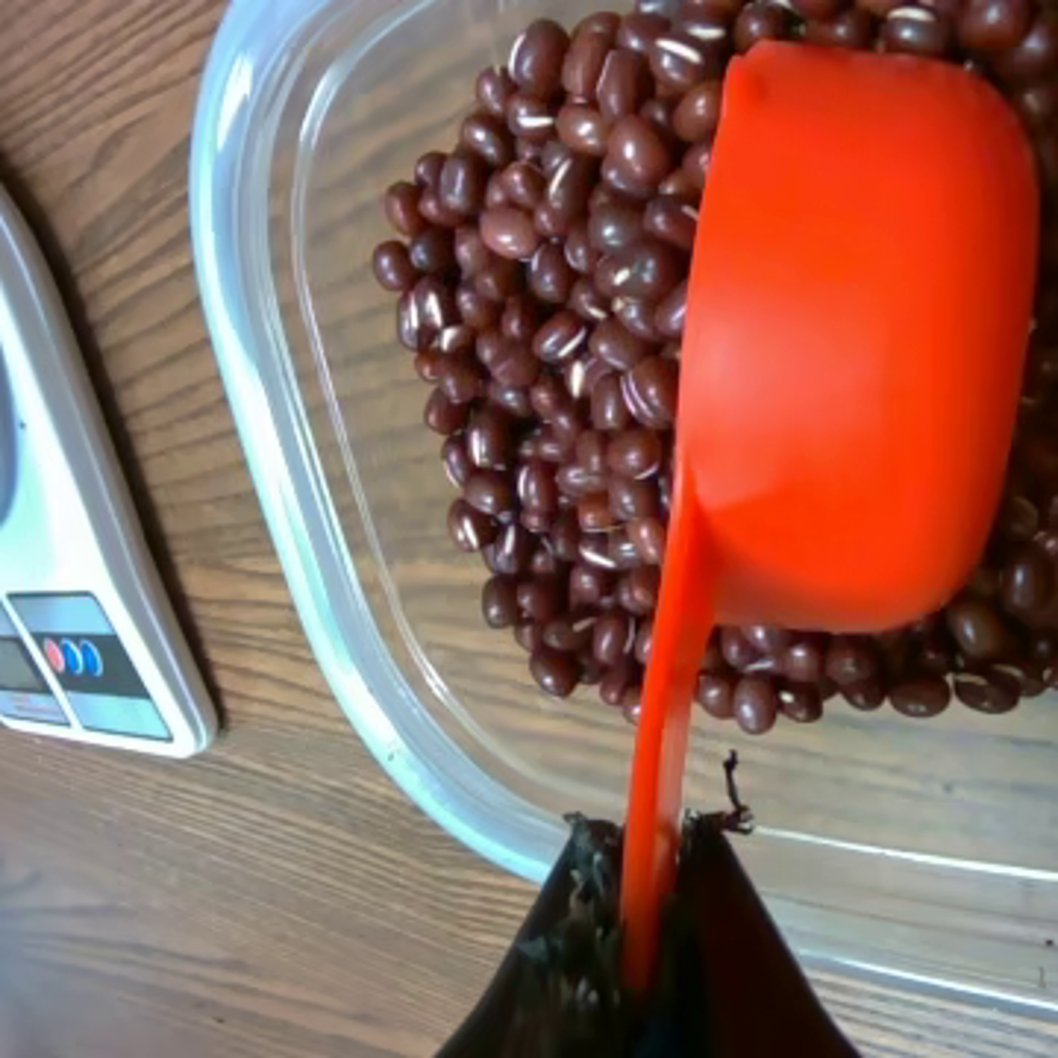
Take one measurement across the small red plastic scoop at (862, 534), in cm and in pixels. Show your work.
Physical size: about 3.1 cm
Edges: (672, 511), (978, 548)
Size in pixels = sqrt((978 - 672)^2 + (548 - 511)^2) = 308 px
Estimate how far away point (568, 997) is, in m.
0.06
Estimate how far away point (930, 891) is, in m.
0.18
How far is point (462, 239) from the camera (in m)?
0.13
